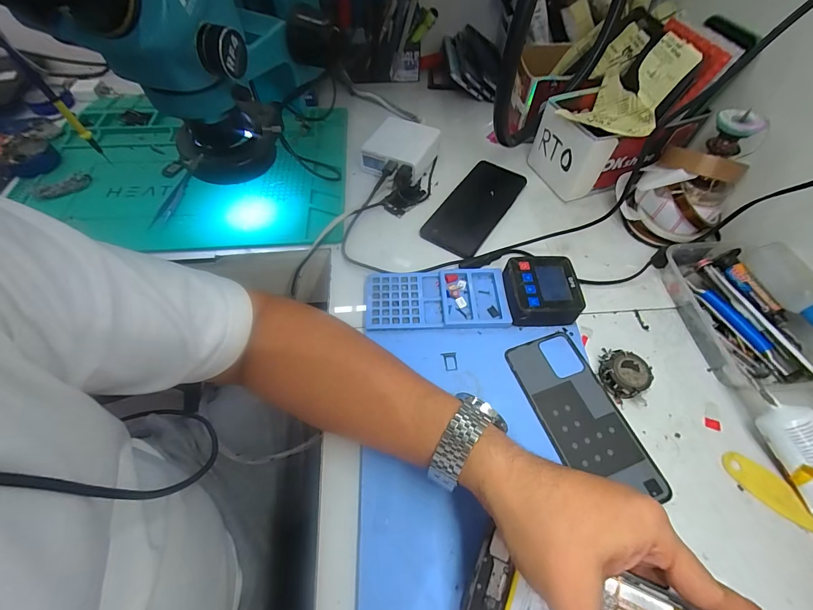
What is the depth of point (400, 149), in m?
0.478
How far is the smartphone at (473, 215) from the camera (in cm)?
46.2
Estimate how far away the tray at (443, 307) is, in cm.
37.5
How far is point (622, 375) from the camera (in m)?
0.328
